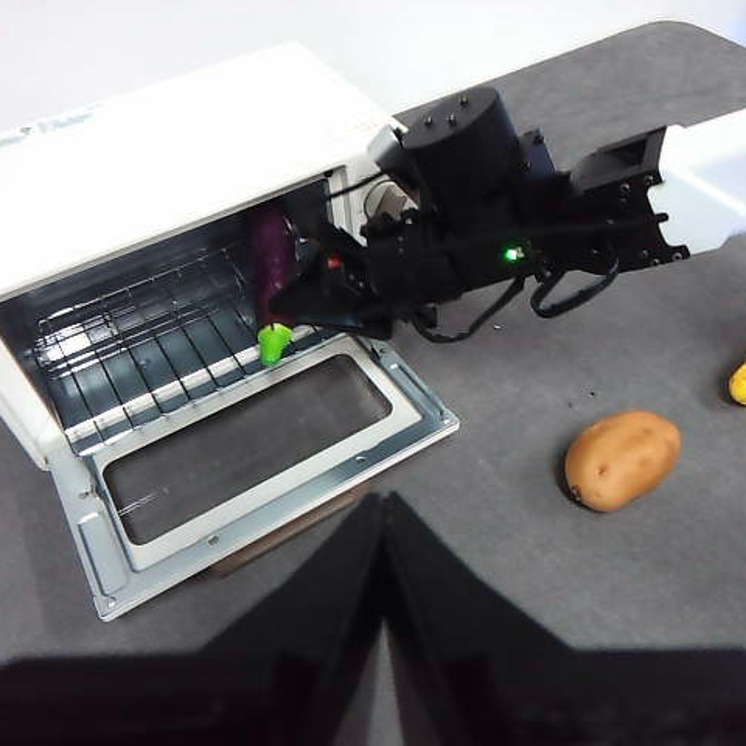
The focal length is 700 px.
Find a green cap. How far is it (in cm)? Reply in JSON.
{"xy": [274, 334], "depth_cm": 55.3}
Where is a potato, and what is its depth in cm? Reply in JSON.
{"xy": [627, 451], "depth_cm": 51.5}
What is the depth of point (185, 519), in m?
0.565
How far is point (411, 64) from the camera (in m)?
0.929
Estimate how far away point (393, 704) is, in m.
0.459
